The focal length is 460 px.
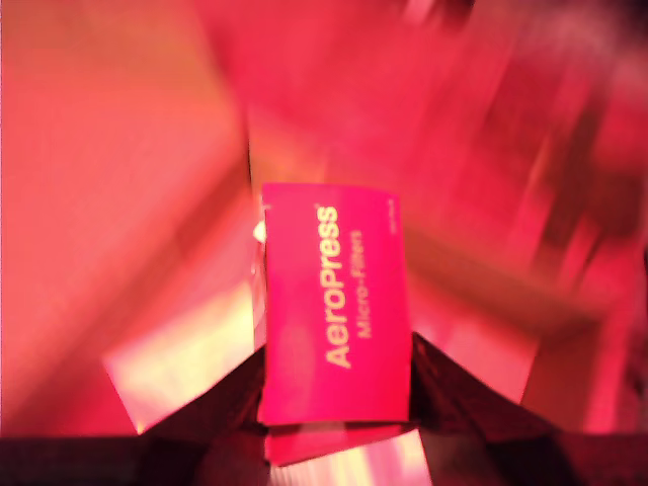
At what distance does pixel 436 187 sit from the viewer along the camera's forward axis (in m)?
0.301

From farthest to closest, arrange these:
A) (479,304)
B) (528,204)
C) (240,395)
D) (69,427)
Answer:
1. (528,204)
2. (479,304)
3. (69,427)
4. (240,395)

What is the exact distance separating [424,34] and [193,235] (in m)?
0.247

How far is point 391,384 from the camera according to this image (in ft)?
0.339

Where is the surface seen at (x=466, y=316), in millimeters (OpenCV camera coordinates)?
(79, 39, 260)

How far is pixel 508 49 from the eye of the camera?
14.50 inches

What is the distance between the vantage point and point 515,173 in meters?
0.315

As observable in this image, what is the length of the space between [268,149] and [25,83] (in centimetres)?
14.4

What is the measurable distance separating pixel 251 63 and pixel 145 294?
185mm

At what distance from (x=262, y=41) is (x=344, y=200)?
0.870 feet

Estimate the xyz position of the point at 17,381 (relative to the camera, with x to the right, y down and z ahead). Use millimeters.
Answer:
(-122, 53, 180)

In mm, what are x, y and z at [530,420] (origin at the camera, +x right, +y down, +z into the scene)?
(36, 30, 80)

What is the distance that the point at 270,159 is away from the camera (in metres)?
0.243

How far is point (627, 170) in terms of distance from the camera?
0.330m

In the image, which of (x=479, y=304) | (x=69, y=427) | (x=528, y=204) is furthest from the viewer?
(x=528, y=204)

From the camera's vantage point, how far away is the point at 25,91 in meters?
0.252

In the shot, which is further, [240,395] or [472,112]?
[472,112]

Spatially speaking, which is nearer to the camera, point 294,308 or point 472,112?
point 294,308

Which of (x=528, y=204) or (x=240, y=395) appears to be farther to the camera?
(x=528, y=204)

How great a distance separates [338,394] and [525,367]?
0.619 feet

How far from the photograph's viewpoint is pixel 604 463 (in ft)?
0.176

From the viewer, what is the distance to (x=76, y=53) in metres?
0.263
